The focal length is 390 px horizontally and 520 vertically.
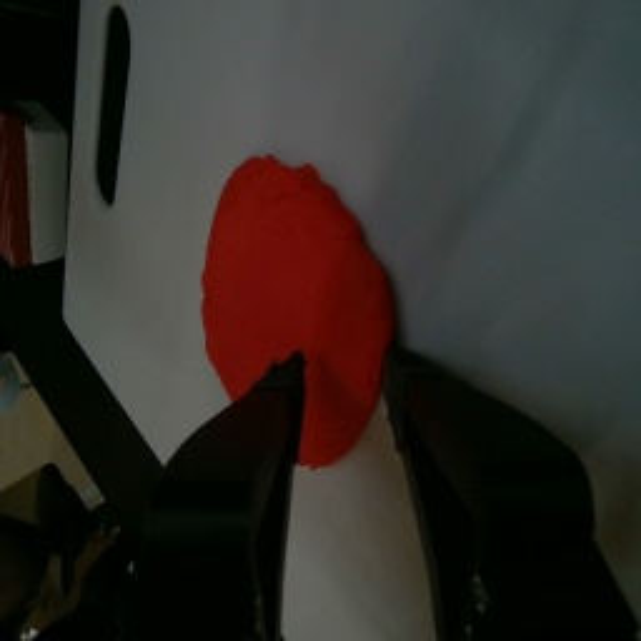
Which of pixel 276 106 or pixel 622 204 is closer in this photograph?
pixel 622 204

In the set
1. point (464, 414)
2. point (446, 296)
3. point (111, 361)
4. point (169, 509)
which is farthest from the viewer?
point (111, 361)

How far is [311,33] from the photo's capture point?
5.36 inches

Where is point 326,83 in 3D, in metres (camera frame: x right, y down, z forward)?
(0.002, -0.062, 0.137)

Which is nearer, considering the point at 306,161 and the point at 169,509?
the point at 169,509

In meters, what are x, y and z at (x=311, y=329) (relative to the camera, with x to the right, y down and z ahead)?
(-0.003, 0.002, 0.142)

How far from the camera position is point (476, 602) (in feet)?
0.254

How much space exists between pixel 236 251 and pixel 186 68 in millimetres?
71

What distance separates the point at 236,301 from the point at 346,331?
0.052 m

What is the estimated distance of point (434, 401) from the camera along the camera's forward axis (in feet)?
0.323

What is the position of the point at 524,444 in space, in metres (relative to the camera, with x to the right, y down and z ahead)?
(0.041, 0.019, 0.079)

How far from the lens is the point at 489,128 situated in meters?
0.110

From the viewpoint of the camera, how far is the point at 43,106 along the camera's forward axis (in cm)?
25.7

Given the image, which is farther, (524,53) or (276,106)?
(276,106)

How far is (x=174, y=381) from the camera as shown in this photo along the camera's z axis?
0.757ft

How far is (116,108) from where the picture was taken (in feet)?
0.693

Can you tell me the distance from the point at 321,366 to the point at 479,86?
3.26 inches

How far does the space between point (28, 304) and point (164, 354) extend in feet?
0.690

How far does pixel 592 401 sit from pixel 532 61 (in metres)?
0.070

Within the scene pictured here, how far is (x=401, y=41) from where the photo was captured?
0.391 ft

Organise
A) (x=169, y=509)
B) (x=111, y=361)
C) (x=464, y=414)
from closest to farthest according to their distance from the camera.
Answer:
1. (x=169, y=509)
2. (x=464, y=414)
3. (x=111, y=361)

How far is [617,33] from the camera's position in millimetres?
91
